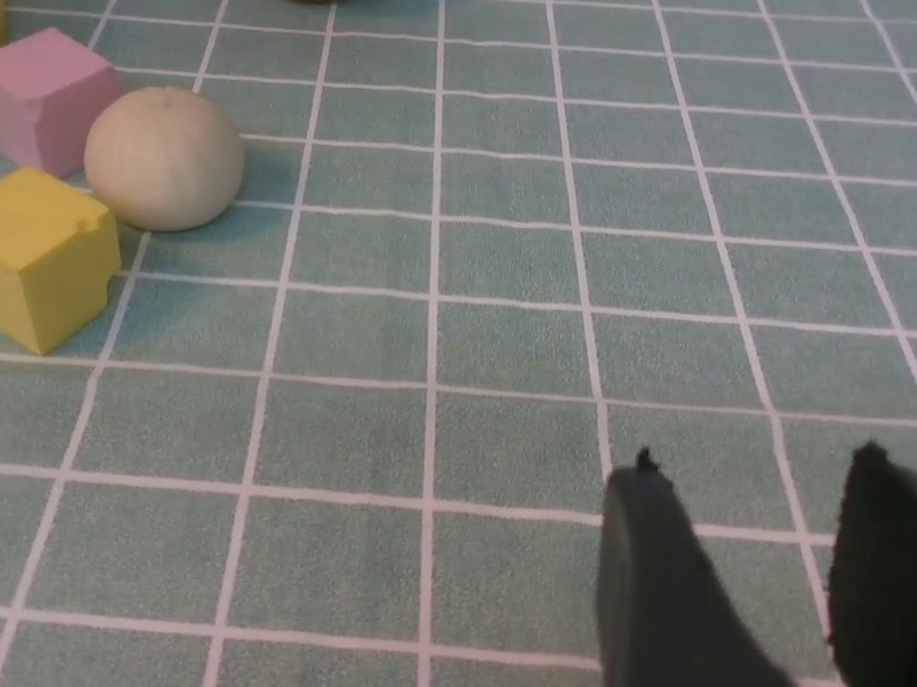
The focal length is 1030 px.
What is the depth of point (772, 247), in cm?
35.3
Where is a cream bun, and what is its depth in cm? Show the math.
Location: (163, 159)
Edges: (83, 159), (244, 159)
Span in the image = 244 - 83 = 161 px
Actual span ≈ 5.2 cm
Distance = focal length × actual span / span in the image = 1030 × 5.2 / 161 = 33.3 cm
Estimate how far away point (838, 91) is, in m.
0.426
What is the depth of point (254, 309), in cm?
32.5
